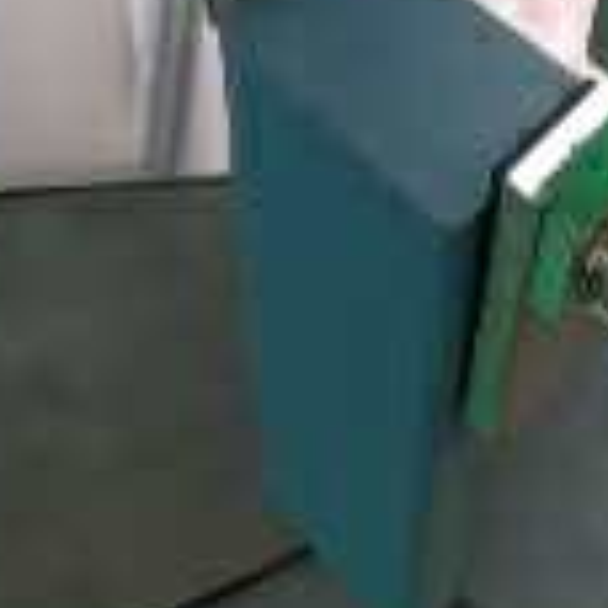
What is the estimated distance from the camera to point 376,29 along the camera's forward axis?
0.128 meters

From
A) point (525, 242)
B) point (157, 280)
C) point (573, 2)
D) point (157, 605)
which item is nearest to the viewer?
point (525, 242)

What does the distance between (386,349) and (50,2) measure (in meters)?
0.998

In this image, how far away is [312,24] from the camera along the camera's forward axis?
5.12 inches

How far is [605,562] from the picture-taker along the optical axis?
562 millimetres

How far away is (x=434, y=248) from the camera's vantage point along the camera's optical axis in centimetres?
10.9

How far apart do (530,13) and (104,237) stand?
0.457m

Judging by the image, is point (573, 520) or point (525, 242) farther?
point (573, 520)

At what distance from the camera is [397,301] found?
4.74 inches

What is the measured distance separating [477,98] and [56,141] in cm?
103.7

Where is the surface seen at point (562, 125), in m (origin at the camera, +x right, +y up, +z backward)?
(0.034, 0.017, -0.111)

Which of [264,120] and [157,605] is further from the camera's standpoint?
[157,605]

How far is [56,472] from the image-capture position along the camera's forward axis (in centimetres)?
48.5

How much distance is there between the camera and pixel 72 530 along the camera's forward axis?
19.04 inches

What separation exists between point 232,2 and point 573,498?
1.700 ft

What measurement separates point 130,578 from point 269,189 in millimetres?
403

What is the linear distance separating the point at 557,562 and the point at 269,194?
49.7cm

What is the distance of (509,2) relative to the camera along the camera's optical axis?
80.9 cm

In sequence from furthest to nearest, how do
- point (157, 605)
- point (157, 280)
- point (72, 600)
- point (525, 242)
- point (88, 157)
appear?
point (88, 157) > point (157, 280) > point (157, 605) > point (72, 600) > point (525, 242)

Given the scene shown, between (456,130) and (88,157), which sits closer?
(456,130)

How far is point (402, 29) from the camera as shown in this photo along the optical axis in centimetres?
12.8

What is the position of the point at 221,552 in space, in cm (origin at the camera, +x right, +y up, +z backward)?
(-5.5, -12.4, -54.7)

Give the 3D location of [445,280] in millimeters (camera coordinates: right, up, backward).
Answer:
(19, 2, -111)
